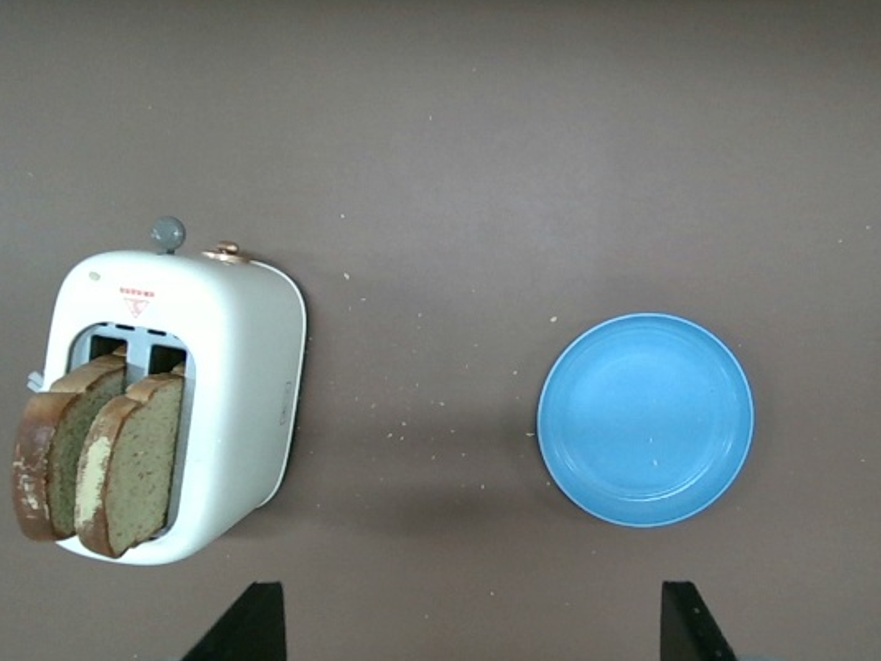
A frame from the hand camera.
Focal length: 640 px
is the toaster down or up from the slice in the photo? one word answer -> up
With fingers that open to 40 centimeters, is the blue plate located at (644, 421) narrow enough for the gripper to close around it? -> yes
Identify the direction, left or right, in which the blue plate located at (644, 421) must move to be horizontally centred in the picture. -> left
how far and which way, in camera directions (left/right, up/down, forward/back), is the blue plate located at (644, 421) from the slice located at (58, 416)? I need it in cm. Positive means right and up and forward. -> +39.1, -2.7, +22.8
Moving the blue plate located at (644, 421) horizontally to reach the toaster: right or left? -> left
